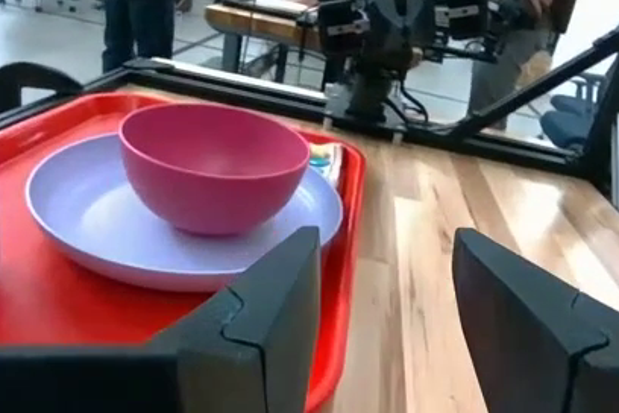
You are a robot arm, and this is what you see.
Operator: how wide the bowl at (216, 161) is? Answer in a sentence.
Robot: From the image, the width of the bowl at (216, 161) is estimated at 5.0 inches.
Operator: I want to know how far the tray at (47, 302) is from the camera. Answer in a sentence.
Robot: Along the camera's viewing axis, the tray at (47, 302) is 12.1 inches out.
Operator: Let me know the depth of the bowl at (216, 161). Answer in a sentence.
Robot: Seen from the camera, the bowl at (216, 161) lies at a depth of 17.8 inches.
Operator: Find the real distance, not the image one, between the bowl at (216, 161) and the tray at (47, 302). Answer in a sentence.
Robot: The actual distance between the bowl at (216, 161) and the tray at (47, 302) is close to 7.2 inches.
